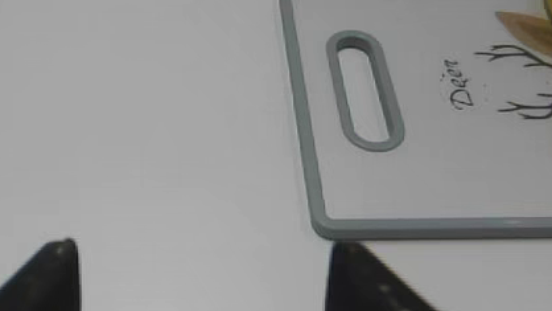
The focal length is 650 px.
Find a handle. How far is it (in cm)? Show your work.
Position in the image: (358, 40)
Endpoints: (335, 98), (392, 84)
Apparent size = √((392 − 335)² + (98 − 84)²) = 59 px
Actual size ≈ 4.1 cm
Depth = focal length × actual size ÷ apparent size = 650 × 4.1 ÷ 59 = 45.2 cm
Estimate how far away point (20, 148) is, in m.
0.433
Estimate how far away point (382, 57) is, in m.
0.468
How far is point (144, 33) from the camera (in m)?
0.502
